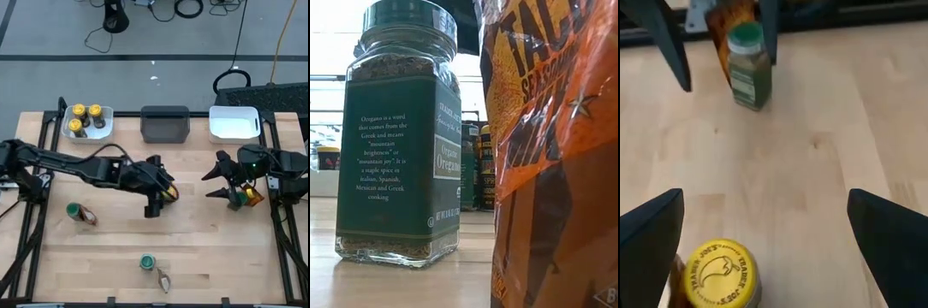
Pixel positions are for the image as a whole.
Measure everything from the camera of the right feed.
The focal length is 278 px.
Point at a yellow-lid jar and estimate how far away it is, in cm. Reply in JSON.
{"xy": [720, 274], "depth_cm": 17.9}
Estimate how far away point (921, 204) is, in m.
0.296
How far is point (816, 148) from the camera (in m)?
0.344
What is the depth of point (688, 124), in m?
0.384
